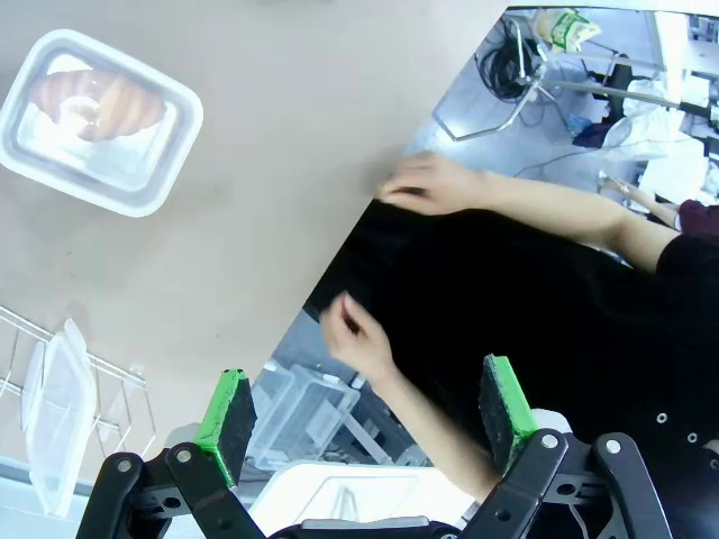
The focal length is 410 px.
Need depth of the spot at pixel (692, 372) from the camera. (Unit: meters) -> The depth is 0.31 m.
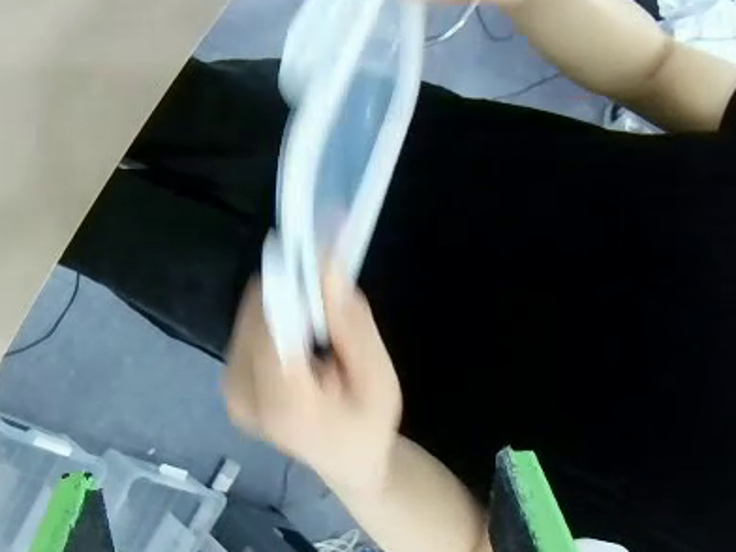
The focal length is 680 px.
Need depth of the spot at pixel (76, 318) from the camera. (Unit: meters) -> The depth is 1.53 m.
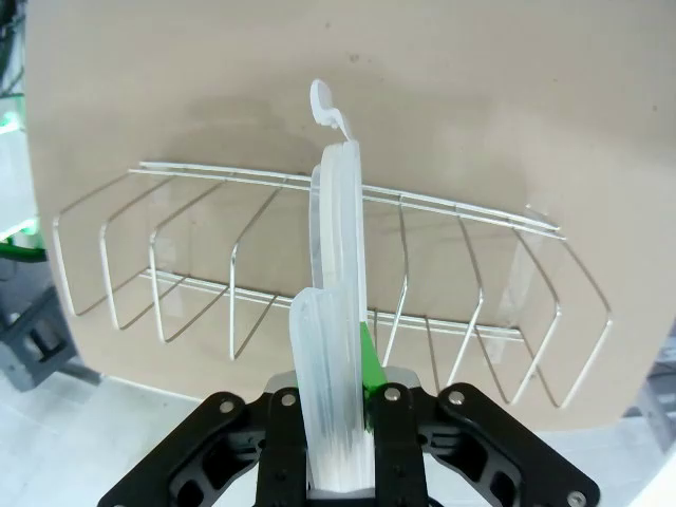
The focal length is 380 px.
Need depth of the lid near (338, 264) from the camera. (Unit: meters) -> The depth is 0.11 m.
